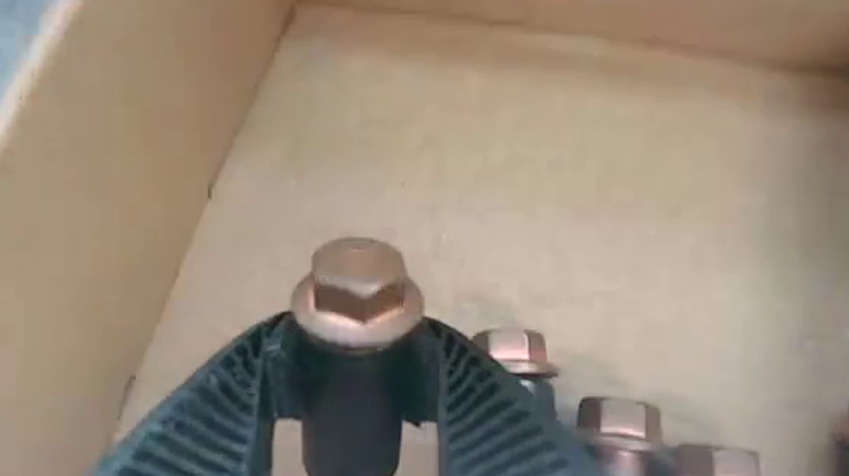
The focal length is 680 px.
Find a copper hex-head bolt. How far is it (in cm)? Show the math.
Position in the image: (356, 302)
Endpoints: (300, 324), (405, 269)
Size in pixels = sqrt((405 - 300)^2 + (324 - 269)^2) = 119 px
True size: about 1.8 cm
Depth = focal length * true size / size in pixels = 680 * 1.8 / 119 = 10.3 cm
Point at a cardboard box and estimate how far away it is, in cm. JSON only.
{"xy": [685, 211], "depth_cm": 17.4}
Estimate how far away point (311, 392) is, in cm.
11.1
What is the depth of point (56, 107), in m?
0.153
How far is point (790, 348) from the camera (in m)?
0.158
